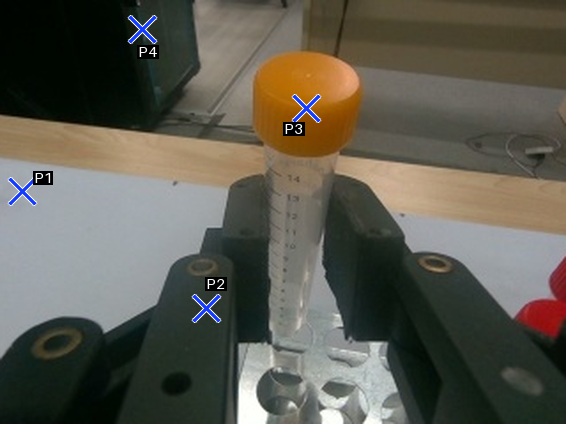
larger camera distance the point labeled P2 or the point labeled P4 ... The point labeled P4
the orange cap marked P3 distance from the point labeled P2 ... 1.4 inches
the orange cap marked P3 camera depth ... 2.4 inches
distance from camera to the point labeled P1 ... 13.2 inches
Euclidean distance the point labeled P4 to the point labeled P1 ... 48.2 inches
